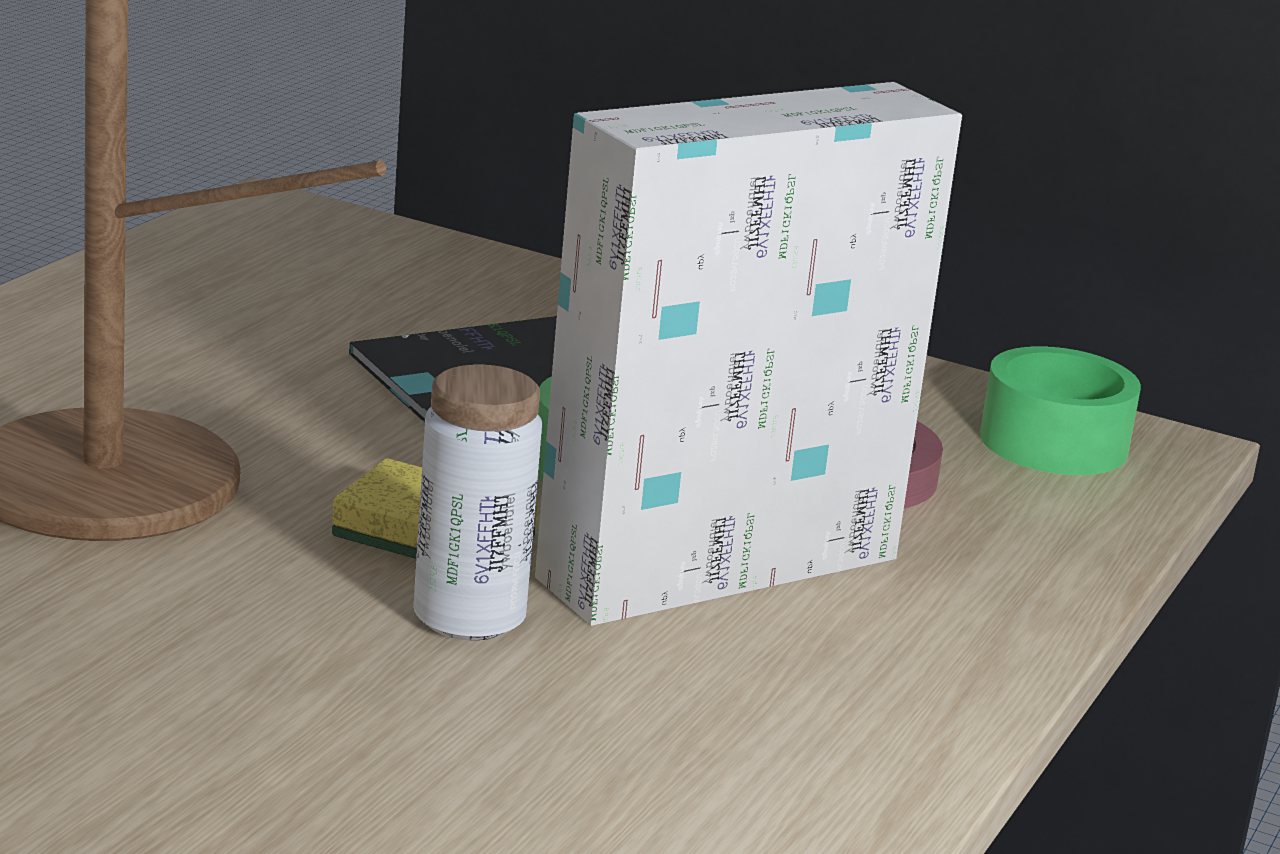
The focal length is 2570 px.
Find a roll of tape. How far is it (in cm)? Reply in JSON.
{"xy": [1059, 422], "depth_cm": 161.8}
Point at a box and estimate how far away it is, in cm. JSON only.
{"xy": [739, 342], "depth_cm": 136.7}
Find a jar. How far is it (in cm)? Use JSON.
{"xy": [477, 502], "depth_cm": 132.5}
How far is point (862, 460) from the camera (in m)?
1.451
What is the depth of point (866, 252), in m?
1.391
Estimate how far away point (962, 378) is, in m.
1.763
